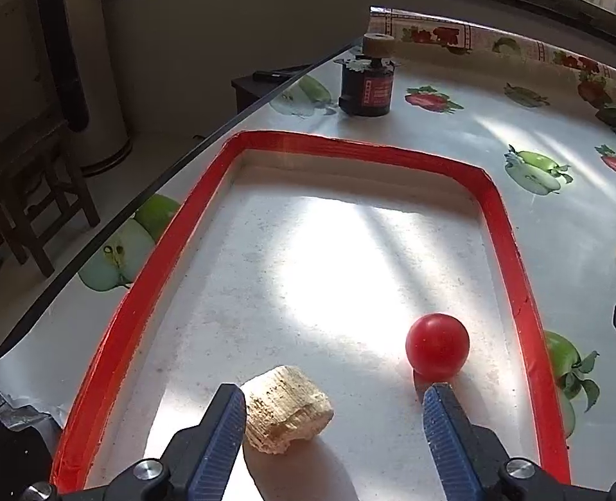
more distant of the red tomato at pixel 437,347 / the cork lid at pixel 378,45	The cork lid
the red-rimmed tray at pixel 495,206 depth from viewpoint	10.4 in
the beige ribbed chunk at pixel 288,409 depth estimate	5.4 in
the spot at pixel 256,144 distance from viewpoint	12.3 in
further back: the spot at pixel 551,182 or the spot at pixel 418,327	The spot at pixel 551,182
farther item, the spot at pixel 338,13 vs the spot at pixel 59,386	The spot at pixel 338,13
